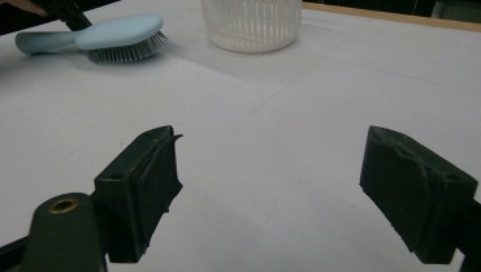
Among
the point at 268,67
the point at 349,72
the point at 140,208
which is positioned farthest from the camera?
the point at 268,67

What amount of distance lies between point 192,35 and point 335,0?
5.262ft

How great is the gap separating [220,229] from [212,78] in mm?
184

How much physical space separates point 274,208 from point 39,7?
0.378 m

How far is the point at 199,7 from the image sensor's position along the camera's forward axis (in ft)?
1.708

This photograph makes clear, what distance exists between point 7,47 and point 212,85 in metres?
0.368

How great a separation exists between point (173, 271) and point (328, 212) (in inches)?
3.61

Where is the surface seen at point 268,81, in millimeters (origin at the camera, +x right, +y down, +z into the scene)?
(29, -56, 290)

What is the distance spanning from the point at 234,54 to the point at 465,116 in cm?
24.3

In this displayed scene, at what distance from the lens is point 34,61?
1.264 ft

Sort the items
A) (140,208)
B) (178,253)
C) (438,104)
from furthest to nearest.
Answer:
(438,104)
(178,253)
(140,208)

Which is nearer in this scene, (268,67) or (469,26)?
(268,67)

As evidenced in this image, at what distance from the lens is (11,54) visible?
0.410 m

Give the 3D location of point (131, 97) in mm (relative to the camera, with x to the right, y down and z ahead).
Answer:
(-110, -40, 290)

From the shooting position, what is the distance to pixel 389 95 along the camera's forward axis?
9.90 inches

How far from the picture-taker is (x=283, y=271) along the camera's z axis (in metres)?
0.141

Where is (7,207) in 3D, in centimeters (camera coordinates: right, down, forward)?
(-15.7, 4.8, 19.1)

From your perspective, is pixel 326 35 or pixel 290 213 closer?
pixel 290 213

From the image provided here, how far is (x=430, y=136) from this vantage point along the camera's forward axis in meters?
0.206

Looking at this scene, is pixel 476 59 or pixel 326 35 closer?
pixel 476 59

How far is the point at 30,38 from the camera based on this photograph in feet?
1.281

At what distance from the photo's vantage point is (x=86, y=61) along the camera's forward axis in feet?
1.215

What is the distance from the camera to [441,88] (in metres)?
0.254
